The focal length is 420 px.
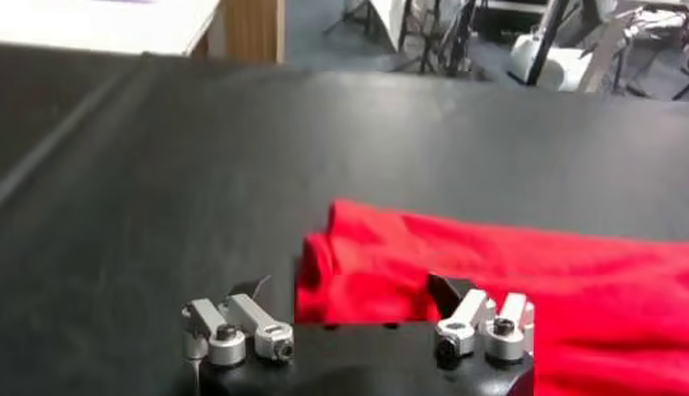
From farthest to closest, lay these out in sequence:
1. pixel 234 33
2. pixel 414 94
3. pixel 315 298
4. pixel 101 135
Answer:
1. pixel 234 33
2. pixel 414 94
3. pixel 101 135
4. pixel 315 298

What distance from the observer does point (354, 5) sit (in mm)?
3485

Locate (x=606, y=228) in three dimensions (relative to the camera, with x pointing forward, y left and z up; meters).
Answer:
(0.351, -0.219, -0.025)

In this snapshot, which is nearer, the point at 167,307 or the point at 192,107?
the point at 167,307

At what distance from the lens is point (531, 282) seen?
280mm

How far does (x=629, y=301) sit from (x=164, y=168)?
1.138ft

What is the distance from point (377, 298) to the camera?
0.251m

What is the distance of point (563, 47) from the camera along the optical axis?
9.060 ft

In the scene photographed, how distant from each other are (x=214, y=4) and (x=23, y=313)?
2.366ft

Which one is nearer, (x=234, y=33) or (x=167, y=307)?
(x=167, y=307)

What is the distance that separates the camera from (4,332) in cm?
21.2

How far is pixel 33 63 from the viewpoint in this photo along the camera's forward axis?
1.518ft

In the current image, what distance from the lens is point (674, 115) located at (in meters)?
0.560

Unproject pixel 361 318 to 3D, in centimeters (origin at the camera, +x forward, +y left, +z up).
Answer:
(23.6, -0.9, -6.7)

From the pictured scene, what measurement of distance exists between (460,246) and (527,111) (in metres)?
0.297

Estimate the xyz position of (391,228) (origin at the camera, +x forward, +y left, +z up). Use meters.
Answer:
(0.303, -0.034, -0.022)

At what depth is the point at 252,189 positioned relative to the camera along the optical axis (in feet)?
1.088

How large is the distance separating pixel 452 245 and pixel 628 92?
10.627ft

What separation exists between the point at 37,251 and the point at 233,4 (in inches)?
35.71

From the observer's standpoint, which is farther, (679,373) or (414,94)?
(414,94)

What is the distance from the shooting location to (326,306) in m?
0.240

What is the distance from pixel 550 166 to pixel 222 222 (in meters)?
0.322

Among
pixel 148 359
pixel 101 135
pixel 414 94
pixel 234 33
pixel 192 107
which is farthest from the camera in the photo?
pixel 234 33
